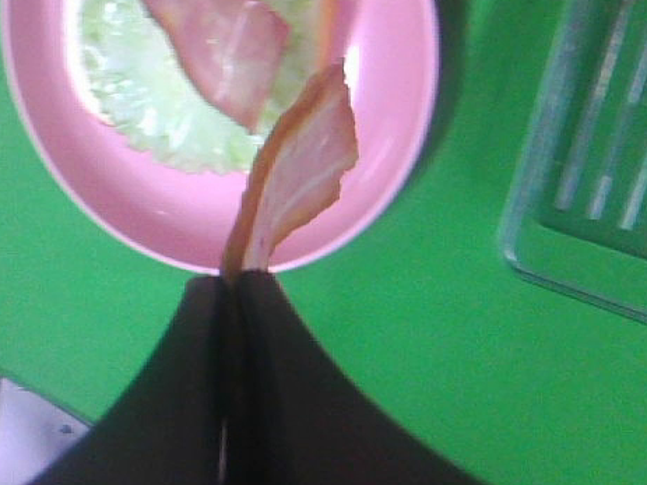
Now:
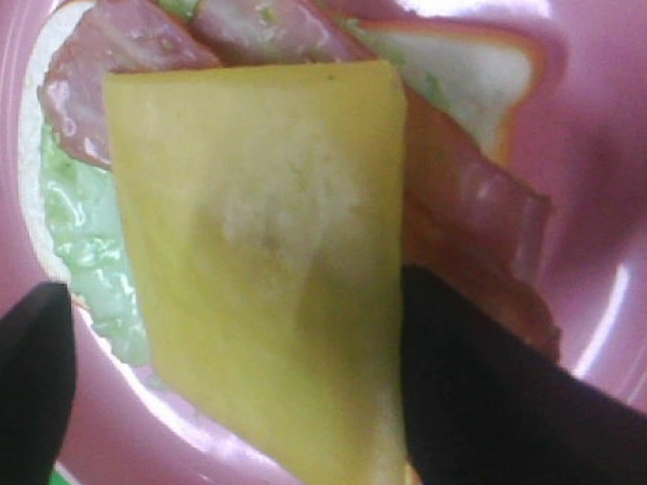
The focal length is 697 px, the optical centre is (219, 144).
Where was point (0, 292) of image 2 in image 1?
[53, 122]
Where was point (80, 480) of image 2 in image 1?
[108, 224]
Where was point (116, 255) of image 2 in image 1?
[127, 82]
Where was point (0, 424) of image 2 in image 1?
on the gripper
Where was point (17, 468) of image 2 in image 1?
on the gripper
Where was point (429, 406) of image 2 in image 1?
on the gripper
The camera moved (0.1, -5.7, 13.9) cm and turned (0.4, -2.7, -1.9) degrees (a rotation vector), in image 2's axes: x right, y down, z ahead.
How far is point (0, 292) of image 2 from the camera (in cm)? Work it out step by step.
In image 1: (53, 122)
Lens distortion: small
Corrected for the turn = (53, 122) rotated by (-0.4, 2.7, 1.9) degrees = (88, 122)
Parallax in y = 122 − 292 = -170 px
Pixels from centre = 122 − 144 = -22 px
Depth = (focal length × move down − pixels from centre × move ahead) / parallax = (697 × (-5.7) − (-22) × 13.9) / (-170) = (-3972.9 − (-305.8)) / (-170) = -3667.1 / (-170) = 21.6 cm
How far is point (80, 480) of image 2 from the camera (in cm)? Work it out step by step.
In image 1: (108, 224)
Lens distortion: small
Corrected for the turn = (108, 224) rotated by (-0.4, 2.7, 1.9) degrees = (139, 225)
Parallax in y = 225 − 480 = -255 px
Pixels from centre = 225 − 144 = 81 px
Depth = (focal length × move down − pixels from centre × move ahead) / parallax = (697 × (-5.7) − 81 × 13.9) / (-255) = (-3972.9 − 1125.9) / (-255) = -5098.8 / (-255) = 20.0 cm
